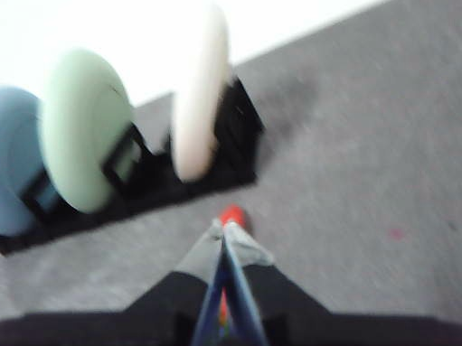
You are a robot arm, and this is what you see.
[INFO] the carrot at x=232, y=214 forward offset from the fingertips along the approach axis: 0.24 metres
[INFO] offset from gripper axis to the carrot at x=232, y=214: 0.01 metres right, 0.13 metres down
